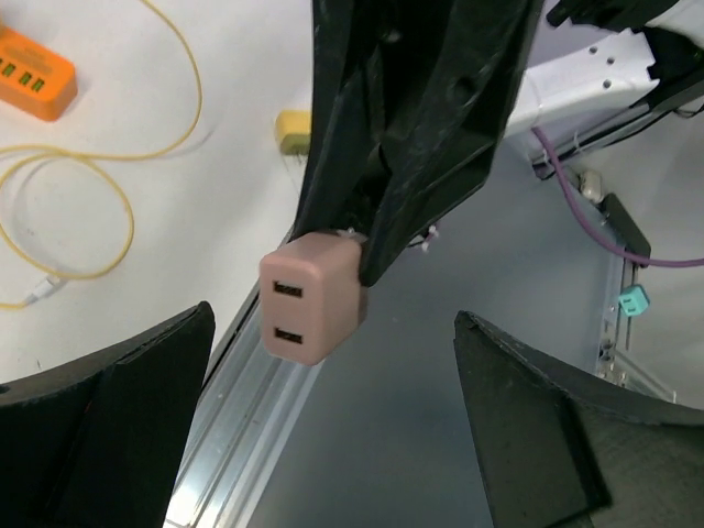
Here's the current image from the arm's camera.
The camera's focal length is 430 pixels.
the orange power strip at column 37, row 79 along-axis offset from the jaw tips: 26.4 cm
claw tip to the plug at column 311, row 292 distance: 1.2 cm
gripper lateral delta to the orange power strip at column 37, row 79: 26.0 cm left
